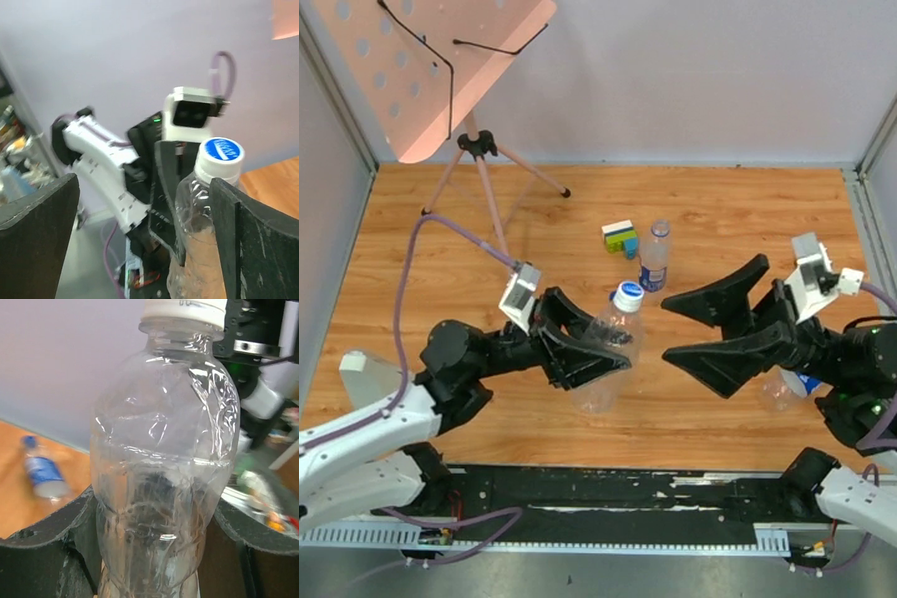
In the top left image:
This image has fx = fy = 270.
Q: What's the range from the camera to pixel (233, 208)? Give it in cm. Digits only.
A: 10.0
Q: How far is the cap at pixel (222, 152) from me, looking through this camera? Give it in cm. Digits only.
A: 17.7
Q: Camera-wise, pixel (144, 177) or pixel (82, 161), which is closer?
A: pixel (144, 177)
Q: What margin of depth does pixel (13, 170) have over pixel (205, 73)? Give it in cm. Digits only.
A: 24.7
